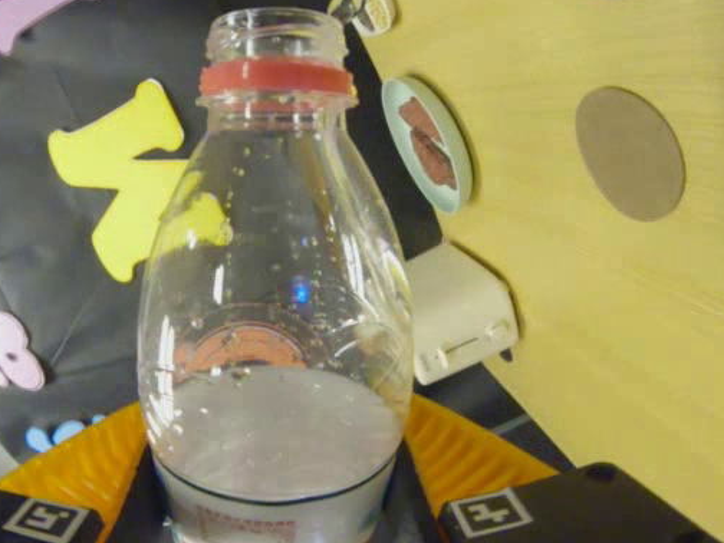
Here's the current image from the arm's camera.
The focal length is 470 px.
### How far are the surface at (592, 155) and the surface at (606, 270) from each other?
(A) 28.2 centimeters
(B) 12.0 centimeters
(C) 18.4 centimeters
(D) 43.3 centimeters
B

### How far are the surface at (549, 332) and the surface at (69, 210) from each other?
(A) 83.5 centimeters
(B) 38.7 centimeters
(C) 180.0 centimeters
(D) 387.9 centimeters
A

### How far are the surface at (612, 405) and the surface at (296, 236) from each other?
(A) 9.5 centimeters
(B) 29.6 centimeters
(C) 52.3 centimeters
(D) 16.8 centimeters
C

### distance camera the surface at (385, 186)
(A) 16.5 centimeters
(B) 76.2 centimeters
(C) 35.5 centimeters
B

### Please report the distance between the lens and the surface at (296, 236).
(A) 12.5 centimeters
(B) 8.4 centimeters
B

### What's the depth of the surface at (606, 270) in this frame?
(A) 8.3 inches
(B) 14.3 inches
B

